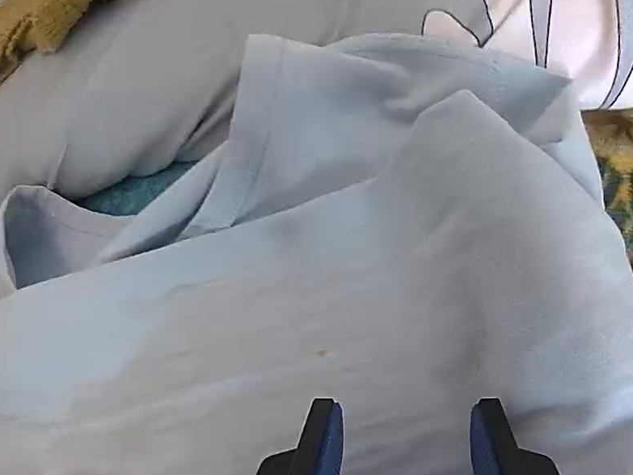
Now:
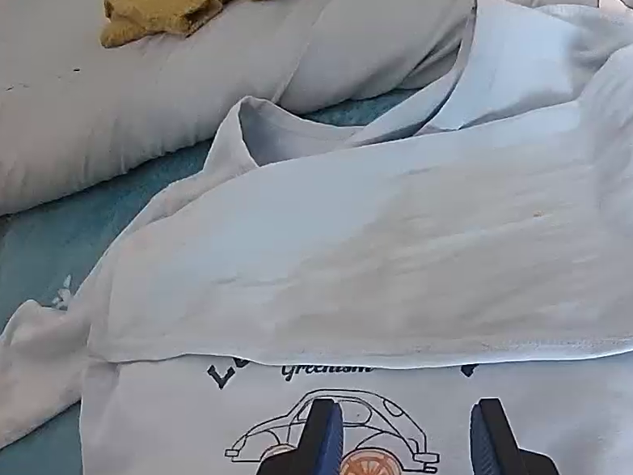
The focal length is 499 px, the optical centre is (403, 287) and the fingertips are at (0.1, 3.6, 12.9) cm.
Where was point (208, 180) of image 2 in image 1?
out of view
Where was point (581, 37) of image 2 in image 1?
[393, 80]
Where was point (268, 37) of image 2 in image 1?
[45, 104]
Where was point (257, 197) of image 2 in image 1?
[20, 324]
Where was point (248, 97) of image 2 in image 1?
[20, 186]
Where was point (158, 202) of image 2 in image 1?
out of view
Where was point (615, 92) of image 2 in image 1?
[422, 170]
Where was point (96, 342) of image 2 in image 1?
out of view
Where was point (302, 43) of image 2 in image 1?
[71, 113]
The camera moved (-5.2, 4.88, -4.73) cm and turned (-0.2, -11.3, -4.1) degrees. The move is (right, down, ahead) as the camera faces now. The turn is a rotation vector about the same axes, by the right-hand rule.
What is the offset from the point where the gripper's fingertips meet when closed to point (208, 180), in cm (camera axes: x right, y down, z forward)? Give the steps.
Match in image 1: out of view, so can't triangulate
Depth ~ 26.5 cm
Right of the camera ~ -11.1 cm
Down from the camera ~ -6.1 cm
Offset = (right, down, depth) - fingertips = (-11.1, -6.1, 26.5) - (0.1, 3.6, 12.9) = (-11.2, -9.7, 13.6) cm
Between the fingers? no
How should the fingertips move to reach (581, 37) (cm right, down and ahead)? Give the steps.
Match in image 1: (393, 80)
Lens distortion: too large to triangulate
Depth ~ 21.3 cm
Right of the camera ~ 8.8 cm
Down from the camera ~ -12.3 cm
Offset = (right, down, depth) - fingertips = (8.8, -12.3, 21.3) - (0.1, 3.6, 12.9) = (8.7, -15.9, 8.4) cm
Between the fingers? no
